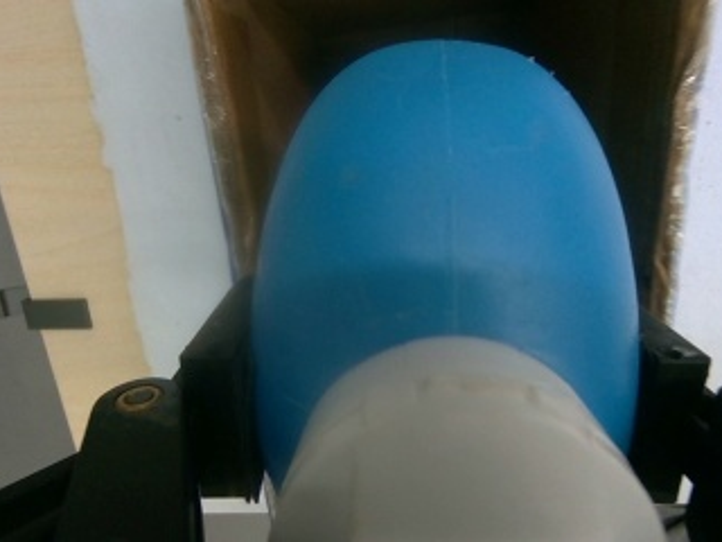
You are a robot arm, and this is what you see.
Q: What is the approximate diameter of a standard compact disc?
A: A standard compact disc is approximately 12 centimetres in diameter.
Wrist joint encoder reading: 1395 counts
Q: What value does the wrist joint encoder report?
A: The wrist joint encoder reports 1395 counts.
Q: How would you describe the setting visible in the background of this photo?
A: The background shows the dark interior of an open brown box, with a light wood-grained surface to the left.
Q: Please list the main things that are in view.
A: In view are a smooth rounded plastic object with a pale end, black gripper jaws, an open box and a wood-grained surface.
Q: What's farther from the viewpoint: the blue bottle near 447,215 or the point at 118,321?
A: That's the point at 118,321.
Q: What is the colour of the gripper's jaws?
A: Black
